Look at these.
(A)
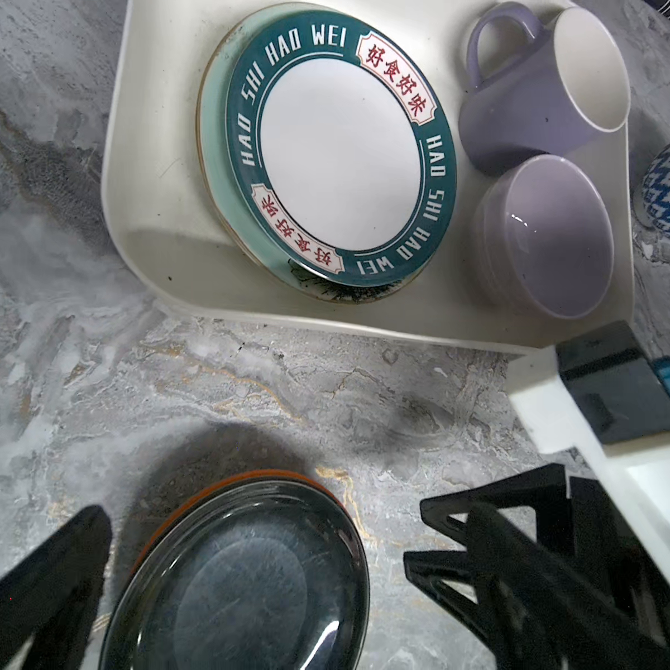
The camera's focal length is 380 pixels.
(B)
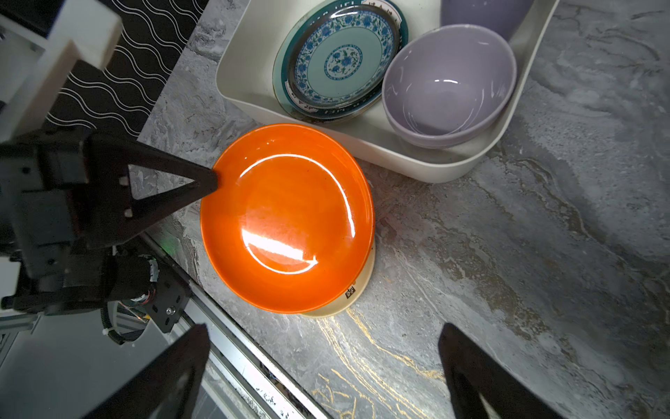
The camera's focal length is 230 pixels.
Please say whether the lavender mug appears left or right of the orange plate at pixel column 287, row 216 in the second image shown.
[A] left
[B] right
B
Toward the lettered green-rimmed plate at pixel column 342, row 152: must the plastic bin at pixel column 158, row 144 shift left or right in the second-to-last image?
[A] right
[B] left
A
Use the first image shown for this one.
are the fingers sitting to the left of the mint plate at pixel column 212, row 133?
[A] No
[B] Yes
A
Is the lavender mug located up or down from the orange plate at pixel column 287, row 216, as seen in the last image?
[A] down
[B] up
B
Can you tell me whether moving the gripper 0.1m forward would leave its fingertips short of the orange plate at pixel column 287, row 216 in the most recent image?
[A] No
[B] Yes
B
